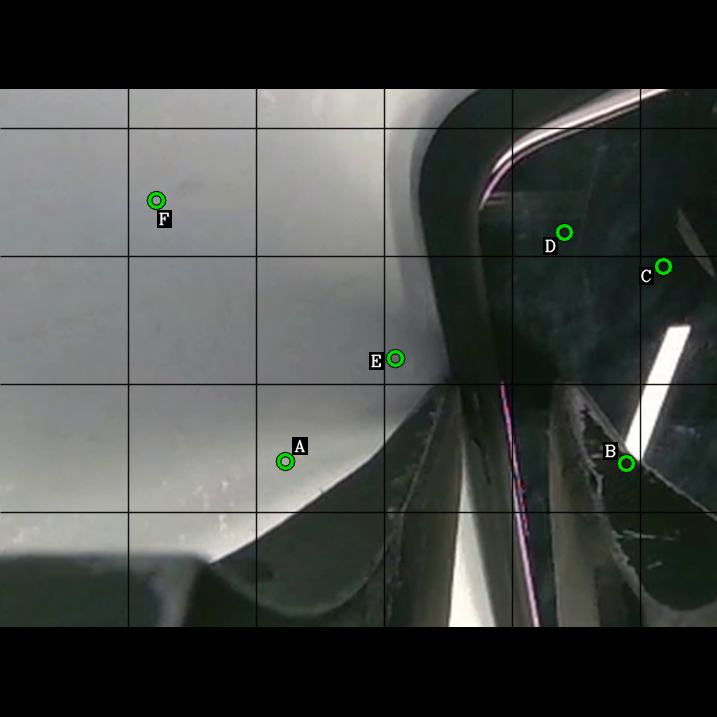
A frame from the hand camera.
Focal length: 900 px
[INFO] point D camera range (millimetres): 127
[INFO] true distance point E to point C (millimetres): 46
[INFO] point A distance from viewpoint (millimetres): 140
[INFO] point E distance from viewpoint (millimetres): 142
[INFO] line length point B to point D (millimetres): 39
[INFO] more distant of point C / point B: point C
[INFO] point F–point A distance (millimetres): 49
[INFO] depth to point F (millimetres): 106
